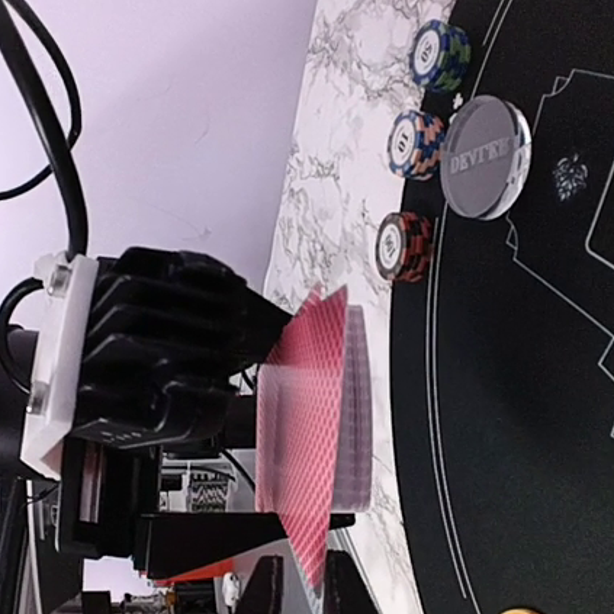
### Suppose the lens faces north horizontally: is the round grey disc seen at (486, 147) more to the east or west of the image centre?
East.

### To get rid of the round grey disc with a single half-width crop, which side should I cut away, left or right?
Right.

